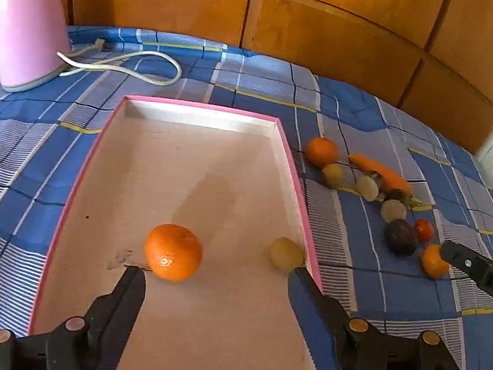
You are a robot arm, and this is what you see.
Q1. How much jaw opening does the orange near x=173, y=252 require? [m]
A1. That'd be about 0.039 m.

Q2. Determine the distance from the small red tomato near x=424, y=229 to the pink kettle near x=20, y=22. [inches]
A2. About 24.2 in, straight-line.

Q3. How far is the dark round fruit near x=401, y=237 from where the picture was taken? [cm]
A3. About 23.0 cm.

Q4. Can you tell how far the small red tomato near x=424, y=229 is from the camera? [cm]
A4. I'd estimate 24.5 cm.

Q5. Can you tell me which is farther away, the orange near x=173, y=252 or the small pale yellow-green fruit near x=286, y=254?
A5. It would be the small pale yellow-green fruit.

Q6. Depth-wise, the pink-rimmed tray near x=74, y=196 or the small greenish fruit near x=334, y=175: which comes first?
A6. The nearer one is the pink-rimmed tray.

